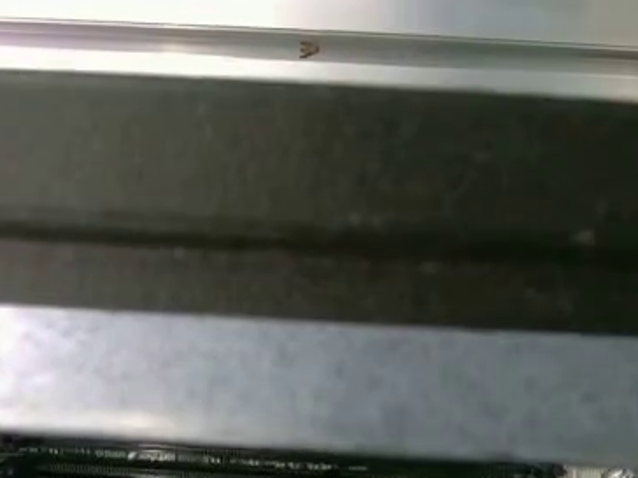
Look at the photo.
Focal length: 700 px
farther of the spot at pixel [253, 368] and the spot at pixel [398, 28]	spot at pixel [398, 28]
front-most of the spot at pixel [162, 42], the spot at pixel [628, 305]	spot at pixel [628, 305]
the spot at pixel [219, 55] z distance from camera (metres)	0.224
closer one (the spot at pixel [167, 27], the spot at pixel [190, 100])	spot at pixel [190, 100]
